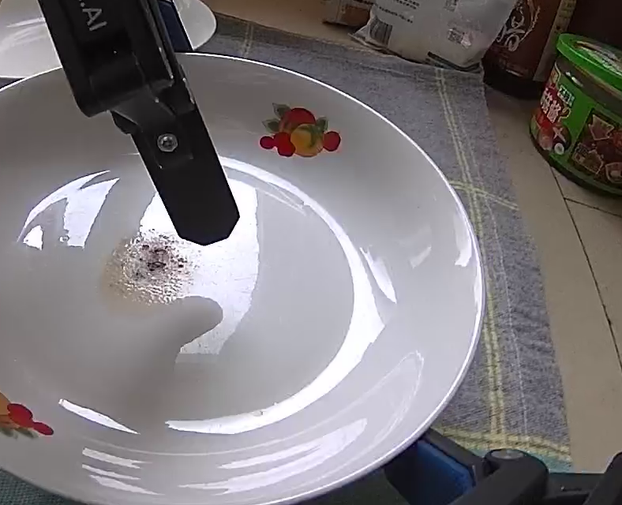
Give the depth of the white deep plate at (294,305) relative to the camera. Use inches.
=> Around 6.8 inches
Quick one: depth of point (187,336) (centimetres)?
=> Around 15.9 centimetres
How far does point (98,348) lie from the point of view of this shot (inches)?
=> Around 6.0 inches
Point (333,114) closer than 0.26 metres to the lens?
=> Yes
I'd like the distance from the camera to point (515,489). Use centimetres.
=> Around 8.1 centimetres
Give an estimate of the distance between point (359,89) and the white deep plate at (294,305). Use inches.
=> Around 10.0 inches
